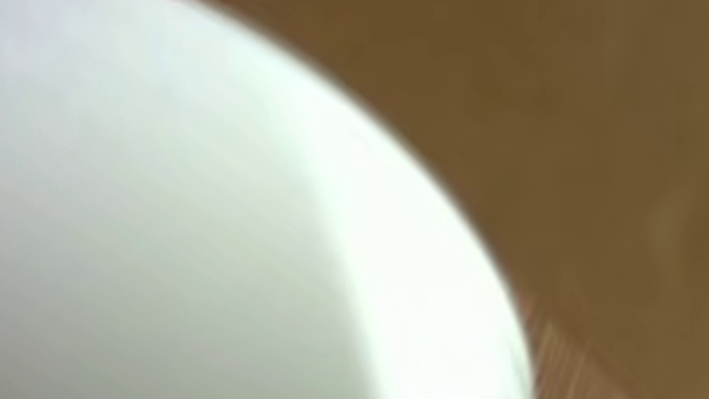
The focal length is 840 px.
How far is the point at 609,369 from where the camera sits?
1.203ft

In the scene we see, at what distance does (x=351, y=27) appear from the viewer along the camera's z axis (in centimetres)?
32.4

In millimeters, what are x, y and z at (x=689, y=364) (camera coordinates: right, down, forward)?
(149, 73, 350)

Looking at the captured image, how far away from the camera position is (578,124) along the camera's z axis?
1.009 feet

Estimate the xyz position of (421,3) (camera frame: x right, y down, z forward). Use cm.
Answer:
(2.5, -6.9, 30.7)

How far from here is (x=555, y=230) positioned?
0.337m

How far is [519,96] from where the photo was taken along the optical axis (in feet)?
1.020

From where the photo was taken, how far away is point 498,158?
329mm

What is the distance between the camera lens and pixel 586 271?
13.48 inches

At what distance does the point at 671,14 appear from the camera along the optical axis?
10.69 inches

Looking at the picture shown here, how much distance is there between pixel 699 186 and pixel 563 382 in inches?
4.10
